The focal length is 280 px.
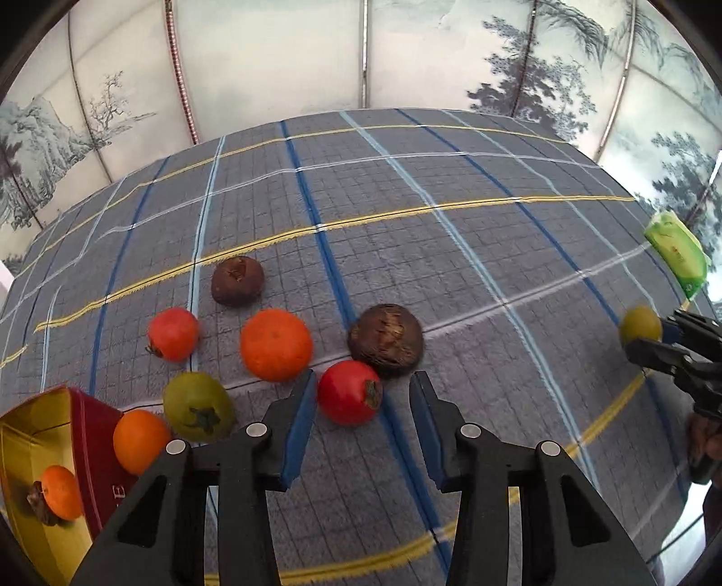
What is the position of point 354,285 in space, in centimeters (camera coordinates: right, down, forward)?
(-0.5, -1.3, 18.2)

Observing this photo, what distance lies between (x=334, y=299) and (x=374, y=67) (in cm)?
76.9

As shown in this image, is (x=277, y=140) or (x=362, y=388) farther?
(x=277, y=140)

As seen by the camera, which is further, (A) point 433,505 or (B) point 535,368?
(B) point 535,368

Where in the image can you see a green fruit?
(199, 406)

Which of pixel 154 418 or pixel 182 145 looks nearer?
pixel 154 418

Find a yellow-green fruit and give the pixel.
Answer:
(640,323)

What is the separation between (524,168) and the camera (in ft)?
1.01

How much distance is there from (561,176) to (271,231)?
42.1 cm

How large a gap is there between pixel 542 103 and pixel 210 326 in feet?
3.56

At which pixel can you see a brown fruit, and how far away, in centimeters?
(386, 338), 13.4 centimeters

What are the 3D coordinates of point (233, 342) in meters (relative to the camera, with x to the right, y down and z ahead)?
(-0.078, 0.023, 0.156)

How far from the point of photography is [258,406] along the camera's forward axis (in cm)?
13.5

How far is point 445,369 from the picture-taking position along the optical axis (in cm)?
14.9

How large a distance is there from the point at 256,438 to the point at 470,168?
0.34m

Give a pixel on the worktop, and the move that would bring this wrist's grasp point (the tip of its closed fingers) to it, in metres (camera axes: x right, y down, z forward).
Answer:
(451, 252), offset (0.069, -0.075, 0.070)

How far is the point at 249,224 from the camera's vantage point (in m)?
0.22

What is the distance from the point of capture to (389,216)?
22.3 centimetres

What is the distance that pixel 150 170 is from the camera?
0.32 meters

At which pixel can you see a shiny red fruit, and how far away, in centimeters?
[350, 392], 11.6 centimeters

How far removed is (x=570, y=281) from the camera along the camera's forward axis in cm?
19.0

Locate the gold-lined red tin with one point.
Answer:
(27, 451)

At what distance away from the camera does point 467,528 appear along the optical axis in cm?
4.5
